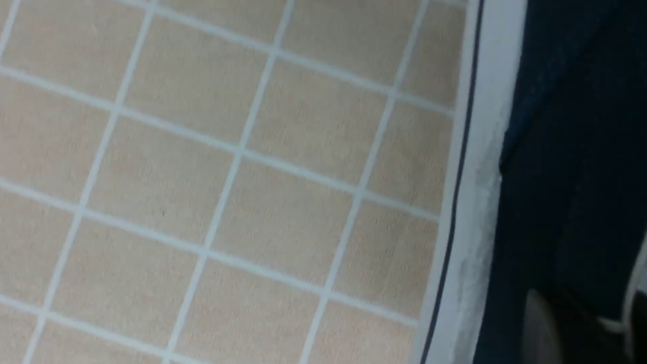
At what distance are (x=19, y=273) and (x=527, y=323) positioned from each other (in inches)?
6.93

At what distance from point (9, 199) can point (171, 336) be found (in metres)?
0.075

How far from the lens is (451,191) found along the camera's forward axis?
0.718ft

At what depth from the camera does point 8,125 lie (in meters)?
0.220

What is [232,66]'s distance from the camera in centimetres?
22.2

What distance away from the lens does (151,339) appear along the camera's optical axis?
0.216 m

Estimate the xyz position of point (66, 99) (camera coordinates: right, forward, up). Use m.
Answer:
(-0.092, 0.220, 0.030)

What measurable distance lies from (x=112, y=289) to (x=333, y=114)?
10.1 centimetres

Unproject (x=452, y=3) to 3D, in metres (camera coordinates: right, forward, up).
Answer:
(0.047, 0.224, 0.066)

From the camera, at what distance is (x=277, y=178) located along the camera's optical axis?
0.720 ft

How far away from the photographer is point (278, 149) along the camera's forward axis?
220mm

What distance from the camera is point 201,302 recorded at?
21.7cm

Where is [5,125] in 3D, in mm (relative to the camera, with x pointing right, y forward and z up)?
(-114, 220, 20)

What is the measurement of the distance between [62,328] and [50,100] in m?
0.081

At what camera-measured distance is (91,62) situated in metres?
0.221

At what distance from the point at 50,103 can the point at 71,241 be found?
0.165ft

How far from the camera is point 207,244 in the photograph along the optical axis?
218 millimetres

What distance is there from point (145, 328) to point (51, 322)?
1.29 inches
